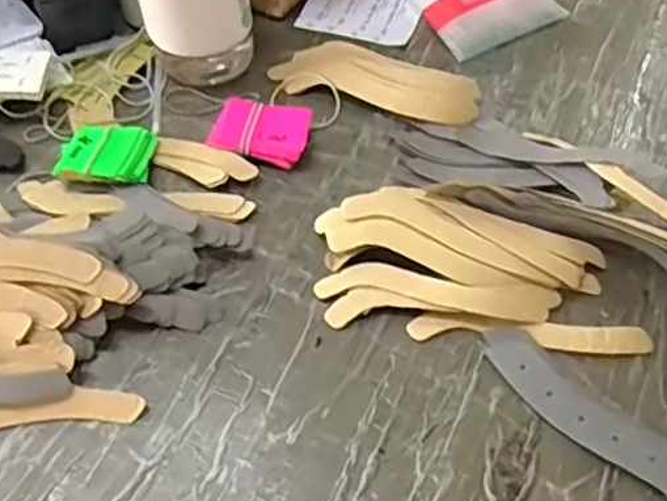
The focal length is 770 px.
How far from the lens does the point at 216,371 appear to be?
468mm

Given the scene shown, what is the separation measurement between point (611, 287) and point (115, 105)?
0.396 metres

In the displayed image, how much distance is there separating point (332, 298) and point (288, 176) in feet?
0.372

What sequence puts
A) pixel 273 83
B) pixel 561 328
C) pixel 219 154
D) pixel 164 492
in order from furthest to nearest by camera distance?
pixel 273 83, pixel 219 154, pixel 561 328, pixel 164 492

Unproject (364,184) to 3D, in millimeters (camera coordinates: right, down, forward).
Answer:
(23, -48, 559)

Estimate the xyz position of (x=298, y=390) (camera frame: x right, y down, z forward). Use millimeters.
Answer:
(-21, 83, 458)

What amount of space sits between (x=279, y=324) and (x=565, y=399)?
0.179m

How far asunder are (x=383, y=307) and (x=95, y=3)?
34.5cm

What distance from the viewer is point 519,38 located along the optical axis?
0.653 m

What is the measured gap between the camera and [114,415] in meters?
0.448

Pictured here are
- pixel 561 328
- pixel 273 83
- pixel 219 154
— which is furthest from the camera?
pixel 273 83

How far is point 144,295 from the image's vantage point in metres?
0.484

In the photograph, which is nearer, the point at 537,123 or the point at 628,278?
the point at 628,278

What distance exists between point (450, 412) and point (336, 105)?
27.0 centimetres

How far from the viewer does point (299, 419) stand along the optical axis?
44.7cm

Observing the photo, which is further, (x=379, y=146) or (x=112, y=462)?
(x=379, y=146)

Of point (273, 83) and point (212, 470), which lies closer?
point (212, 470)

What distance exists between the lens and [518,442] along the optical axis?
43.2 centimetres

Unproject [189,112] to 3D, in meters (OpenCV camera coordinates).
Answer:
(-0.111, -0.107, 0.606)

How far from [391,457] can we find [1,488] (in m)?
0.212

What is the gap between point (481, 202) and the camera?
1.700 ft

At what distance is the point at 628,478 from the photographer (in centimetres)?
41.4

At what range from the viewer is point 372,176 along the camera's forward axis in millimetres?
563
